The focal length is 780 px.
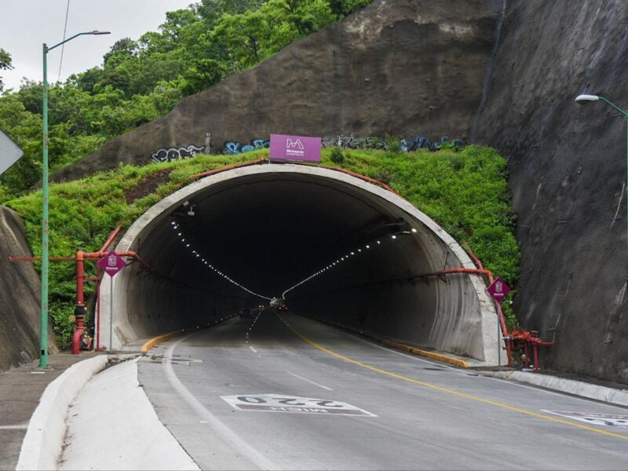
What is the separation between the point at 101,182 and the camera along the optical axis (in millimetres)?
34219

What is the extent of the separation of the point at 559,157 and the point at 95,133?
5251cm

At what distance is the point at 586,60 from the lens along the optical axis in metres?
30.5

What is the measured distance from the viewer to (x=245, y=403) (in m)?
13.4

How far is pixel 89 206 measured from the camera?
31656 millimetres

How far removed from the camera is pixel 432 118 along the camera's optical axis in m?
44.0

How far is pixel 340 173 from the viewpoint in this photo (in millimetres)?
32750

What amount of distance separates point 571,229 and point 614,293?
16.9 ft

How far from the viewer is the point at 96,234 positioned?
100 ft

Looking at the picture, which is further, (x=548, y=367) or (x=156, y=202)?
(x=156, y=202)

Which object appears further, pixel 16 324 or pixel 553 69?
pixel 553 69

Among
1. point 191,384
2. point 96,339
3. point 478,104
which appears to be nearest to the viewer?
point 191,384

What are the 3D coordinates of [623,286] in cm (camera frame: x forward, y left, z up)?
(2105, -840, -137)

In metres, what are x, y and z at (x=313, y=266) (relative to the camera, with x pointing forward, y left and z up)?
(72.69, 0.04, -2.90)

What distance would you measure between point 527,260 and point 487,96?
15936 mm

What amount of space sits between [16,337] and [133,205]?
12.5m

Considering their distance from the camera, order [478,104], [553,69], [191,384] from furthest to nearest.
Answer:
[478,104] > [553,69] > [191,384]

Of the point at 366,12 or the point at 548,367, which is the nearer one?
the point at 548,367

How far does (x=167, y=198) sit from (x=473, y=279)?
12.4 m

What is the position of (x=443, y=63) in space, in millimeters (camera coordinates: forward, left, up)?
(44469, -7401, 9876)

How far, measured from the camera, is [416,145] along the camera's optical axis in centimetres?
4359

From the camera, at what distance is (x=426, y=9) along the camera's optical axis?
4547 centimetres

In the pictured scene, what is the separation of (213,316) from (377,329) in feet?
94.3
